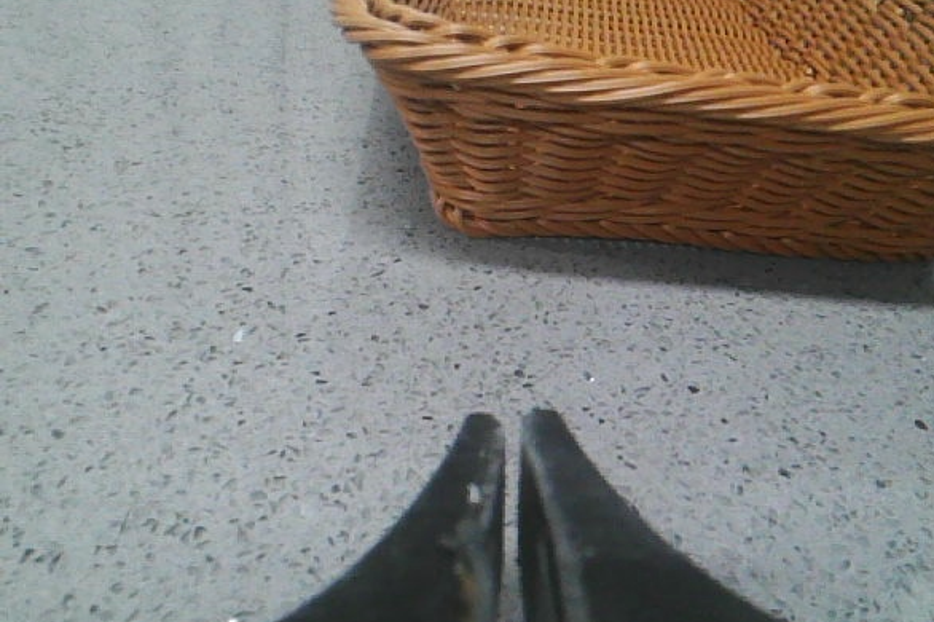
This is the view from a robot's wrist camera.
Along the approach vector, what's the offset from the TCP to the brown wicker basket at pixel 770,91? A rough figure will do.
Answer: I'd say 0.10 meters.
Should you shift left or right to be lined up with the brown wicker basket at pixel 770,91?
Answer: Right.
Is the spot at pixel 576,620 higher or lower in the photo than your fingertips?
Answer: The spot at pixel 576,620 is lower in the photo.
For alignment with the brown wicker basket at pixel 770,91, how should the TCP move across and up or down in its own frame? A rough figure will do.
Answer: The gripper should go 0.06 meters right and 0.05 meters up.
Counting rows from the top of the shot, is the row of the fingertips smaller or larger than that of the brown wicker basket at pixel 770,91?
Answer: The row number is larger for the fingertips.
